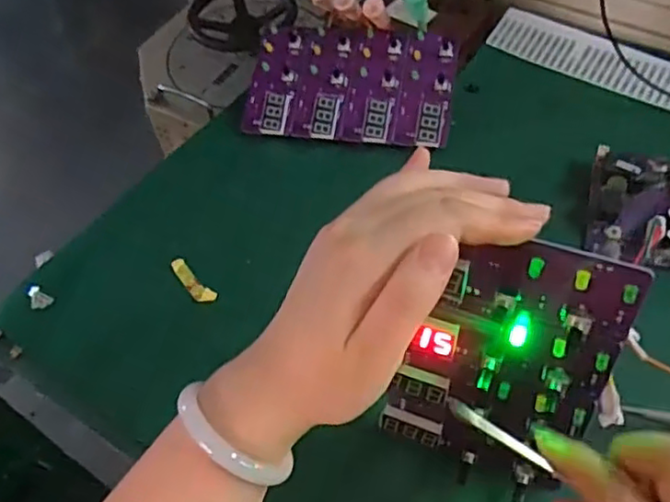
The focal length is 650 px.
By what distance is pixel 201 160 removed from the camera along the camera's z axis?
23.22 inches

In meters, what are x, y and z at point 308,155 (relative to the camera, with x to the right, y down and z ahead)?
(-0.023, -0.085, 0.588)

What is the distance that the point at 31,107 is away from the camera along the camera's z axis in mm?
2012

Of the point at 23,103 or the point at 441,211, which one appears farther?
the point at 23,103

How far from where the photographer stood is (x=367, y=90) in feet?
1.94

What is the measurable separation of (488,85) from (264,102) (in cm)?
21.2

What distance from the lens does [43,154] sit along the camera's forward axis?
203.0cm

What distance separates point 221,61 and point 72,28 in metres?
1.31

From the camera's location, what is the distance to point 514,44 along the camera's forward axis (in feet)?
2.09

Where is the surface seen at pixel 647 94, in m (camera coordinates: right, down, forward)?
(0.282, -0.141, 0.582)

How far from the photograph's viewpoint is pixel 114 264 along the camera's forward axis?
0.52 meters

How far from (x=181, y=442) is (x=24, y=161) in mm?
1955

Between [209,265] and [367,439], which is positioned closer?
[367,439]

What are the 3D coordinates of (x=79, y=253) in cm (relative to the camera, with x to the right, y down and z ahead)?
(-20.5, 0.2, 53.0)

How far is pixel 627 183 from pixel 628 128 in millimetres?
102

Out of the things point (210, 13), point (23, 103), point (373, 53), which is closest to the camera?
point (373, 53)

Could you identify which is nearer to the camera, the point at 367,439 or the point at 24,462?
the point at 367,439

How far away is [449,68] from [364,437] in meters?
0.34

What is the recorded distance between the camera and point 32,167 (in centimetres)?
201.4

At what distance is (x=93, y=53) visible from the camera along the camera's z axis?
2.13m

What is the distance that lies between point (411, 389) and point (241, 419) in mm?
153

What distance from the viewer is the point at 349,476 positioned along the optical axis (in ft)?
1.36

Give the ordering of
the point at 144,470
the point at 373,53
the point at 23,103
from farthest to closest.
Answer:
the point at 23,103, the point at 373,53, the point at 144,470
